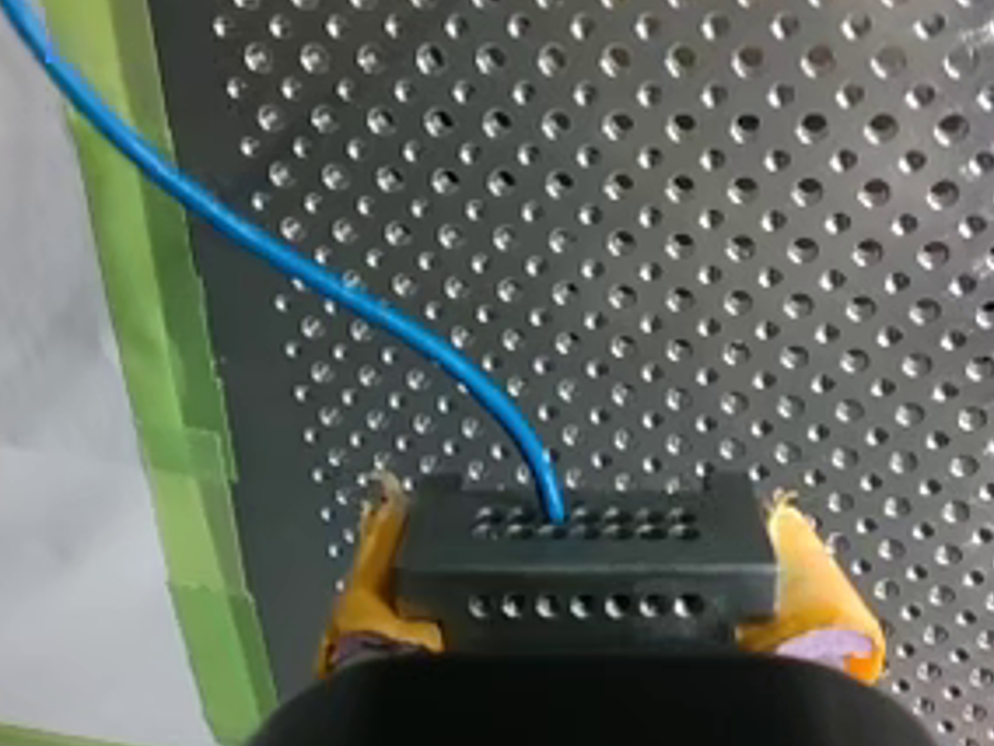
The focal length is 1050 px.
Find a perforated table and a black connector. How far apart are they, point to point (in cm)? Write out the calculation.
Perforated table: at (957, 302), depth ≈ 34.3 cm
Black connector: at (593, 558), depth ≈ 11.4 cm
Difference across the image ≈ 13.3 cm
Depth difference = 34.3 − 11.4 = 22.9 cm
Total distance = √(difference across the image² + depth difference²) = √(13.3² + 22.9²) = 26.5 cm
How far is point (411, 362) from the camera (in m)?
0.400
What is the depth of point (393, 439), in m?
0.422
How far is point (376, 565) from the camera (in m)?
0.121
